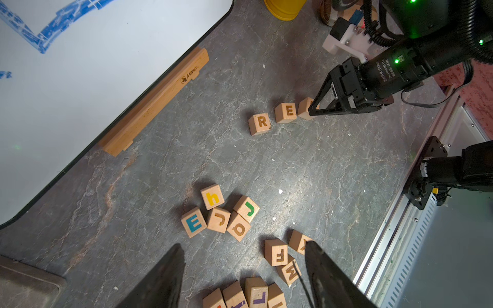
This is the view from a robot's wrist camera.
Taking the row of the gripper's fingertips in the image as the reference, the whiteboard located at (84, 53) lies above it.
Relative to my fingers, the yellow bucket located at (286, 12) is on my right.
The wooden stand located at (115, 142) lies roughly 209 mm from the fingertips.
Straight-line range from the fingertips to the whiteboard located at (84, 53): 217 mm.
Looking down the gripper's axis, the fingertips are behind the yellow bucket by 391 mm.
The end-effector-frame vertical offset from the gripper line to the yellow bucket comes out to 172 mm up.
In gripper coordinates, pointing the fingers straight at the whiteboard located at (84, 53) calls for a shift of 152 mm left and 93 mm up.
